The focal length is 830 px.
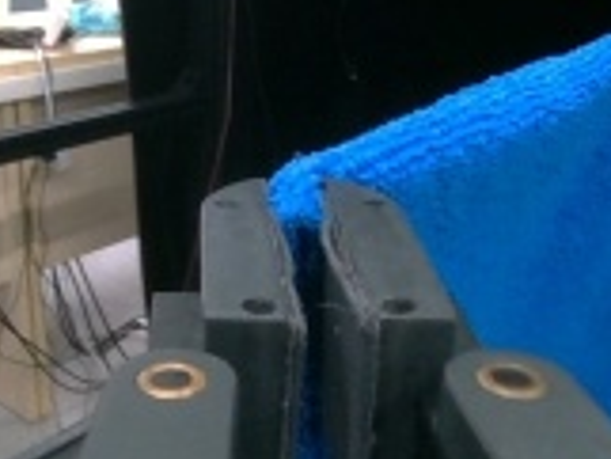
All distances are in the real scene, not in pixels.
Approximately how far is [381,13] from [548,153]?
115.5cm

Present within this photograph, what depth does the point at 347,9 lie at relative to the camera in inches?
51.89

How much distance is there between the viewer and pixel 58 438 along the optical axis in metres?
1.584

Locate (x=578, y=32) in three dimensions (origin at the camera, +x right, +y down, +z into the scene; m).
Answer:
(0.348, -0.256, 1.103)

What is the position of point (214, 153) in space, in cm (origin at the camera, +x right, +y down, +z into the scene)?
(-14.7, -12.1, 129.9)

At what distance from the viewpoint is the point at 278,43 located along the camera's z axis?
4.396 ft

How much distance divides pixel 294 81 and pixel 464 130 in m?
1.249

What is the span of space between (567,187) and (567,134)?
0.012 m

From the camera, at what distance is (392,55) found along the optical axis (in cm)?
129.5

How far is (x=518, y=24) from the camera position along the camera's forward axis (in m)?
1.154

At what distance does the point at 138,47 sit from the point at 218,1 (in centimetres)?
13.9

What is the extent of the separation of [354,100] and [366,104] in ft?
0.068

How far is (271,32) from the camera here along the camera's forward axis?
4.351 ft

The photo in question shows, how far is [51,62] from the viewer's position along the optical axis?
1420mm

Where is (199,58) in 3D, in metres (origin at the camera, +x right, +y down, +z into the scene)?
(-0.169, -0.268, 1.273)

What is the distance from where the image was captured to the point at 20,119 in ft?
4.603

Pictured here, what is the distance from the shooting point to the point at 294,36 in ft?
4.442
